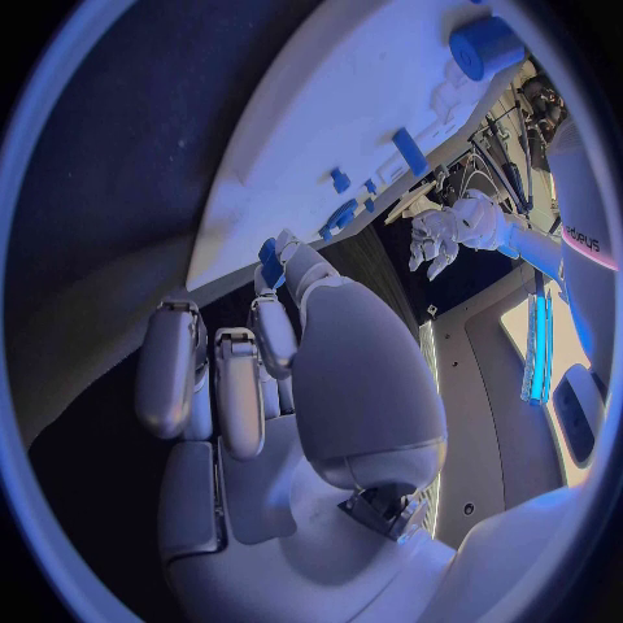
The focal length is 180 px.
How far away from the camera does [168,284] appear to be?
12.5 cm

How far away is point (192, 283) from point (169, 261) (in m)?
0.048

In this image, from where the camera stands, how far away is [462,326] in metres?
1.924

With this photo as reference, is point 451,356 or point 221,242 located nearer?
point 221,242

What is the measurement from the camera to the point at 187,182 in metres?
0.068

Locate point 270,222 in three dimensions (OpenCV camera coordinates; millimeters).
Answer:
(-34, -68, 156)

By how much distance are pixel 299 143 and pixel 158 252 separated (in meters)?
0.101

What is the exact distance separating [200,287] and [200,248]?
74 millimetres

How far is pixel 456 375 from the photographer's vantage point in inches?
60.14

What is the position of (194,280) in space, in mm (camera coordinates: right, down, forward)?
(-108, -24, 148)

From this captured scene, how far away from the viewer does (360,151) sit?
0.114m

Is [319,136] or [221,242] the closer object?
[319,136]

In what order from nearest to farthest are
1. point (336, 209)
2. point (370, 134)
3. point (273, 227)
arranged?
point (370, 134) < point (273, 227) < point (336, 209)

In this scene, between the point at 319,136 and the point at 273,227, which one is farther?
the point at 273,227

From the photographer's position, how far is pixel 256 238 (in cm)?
16.6

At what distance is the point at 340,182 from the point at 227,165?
8.1 centimetres

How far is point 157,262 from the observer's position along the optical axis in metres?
0.094

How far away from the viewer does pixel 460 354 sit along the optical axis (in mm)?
1668

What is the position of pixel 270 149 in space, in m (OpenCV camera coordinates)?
(-0.017, -0.060, 0.067)

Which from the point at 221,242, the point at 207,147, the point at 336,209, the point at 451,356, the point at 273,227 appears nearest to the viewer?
the point at 207,147

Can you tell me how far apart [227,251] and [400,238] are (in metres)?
2.882

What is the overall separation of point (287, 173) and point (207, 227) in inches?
2.35

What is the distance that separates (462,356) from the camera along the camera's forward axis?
161.8 centimetres
